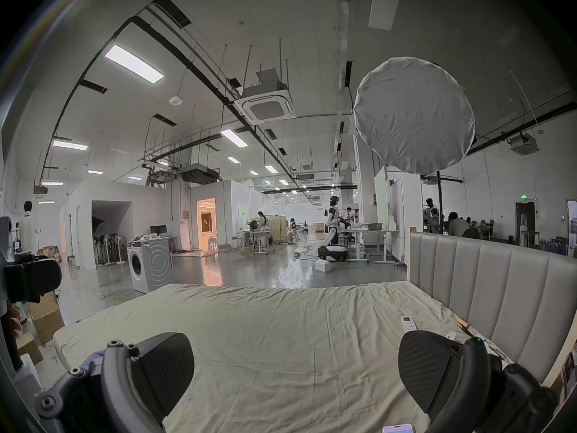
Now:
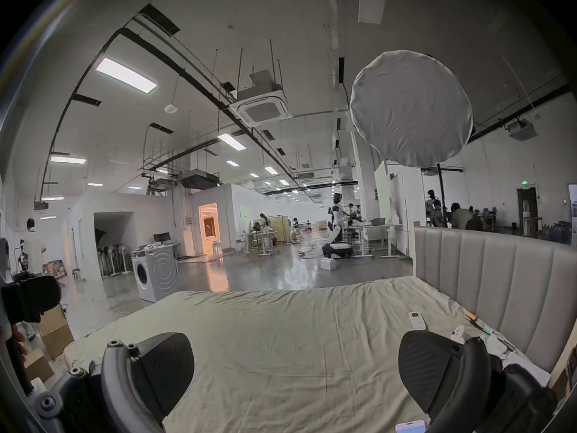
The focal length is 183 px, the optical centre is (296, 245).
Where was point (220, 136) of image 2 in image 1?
[223, 131]
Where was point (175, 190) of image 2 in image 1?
[174, 183]
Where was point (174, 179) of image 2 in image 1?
[174, 172]
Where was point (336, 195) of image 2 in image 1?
[334, 197]
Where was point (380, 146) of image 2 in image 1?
[381, 150]
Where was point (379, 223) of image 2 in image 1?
[376, 228]
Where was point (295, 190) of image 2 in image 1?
[294, 191]
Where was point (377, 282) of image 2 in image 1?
[370, 285]
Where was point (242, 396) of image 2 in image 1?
[228, 390]
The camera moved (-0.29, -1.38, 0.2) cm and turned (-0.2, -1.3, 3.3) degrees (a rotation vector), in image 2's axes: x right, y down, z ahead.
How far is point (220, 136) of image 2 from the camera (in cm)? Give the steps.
Match in image 1: (223, 131)
Lens distortion: too large to triangulate
Depth ≈ 390.0 cm
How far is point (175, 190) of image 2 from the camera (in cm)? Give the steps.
Match in image 1: (174, 183)
Lens distortion: too large to triangulate
Depth ≈ 695.4 cm
